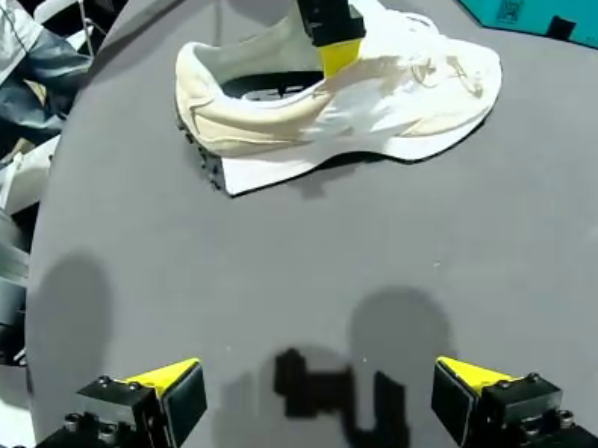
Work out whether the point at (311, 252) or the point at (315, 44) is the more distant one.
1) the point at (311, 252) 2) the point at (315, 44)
1
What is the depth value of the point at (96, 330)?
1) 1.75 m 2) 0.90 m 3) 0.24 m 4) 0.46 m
3
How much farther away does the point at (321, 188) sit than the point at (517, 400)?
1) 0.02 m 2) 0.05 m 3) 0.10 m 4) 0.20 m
4
